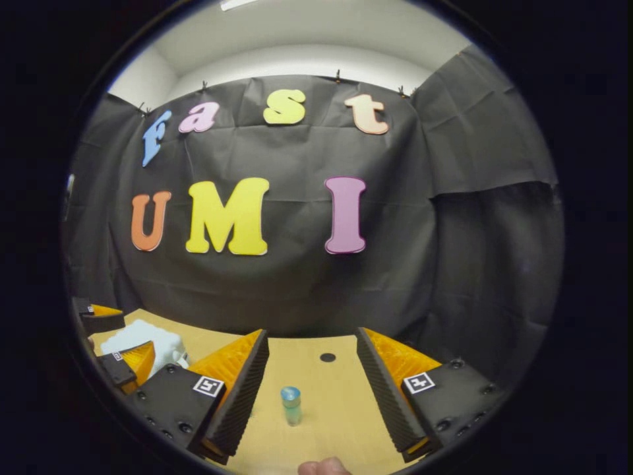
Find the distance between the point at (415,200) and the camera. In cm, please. The depth is 85.3 centimetres.
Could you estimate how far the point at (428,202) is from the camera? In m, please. Around 0.861 metres.
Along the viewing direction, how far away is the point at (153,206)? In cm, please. I'd estimate 77.2 centimetres.
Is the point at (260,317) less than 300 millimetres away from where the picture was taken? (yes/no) no
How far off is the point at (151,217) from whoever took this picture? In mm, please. Roughly 771 millimetres from the viewpoint.
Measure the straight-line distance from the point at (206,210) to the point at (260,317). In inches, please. ~21.2 inches
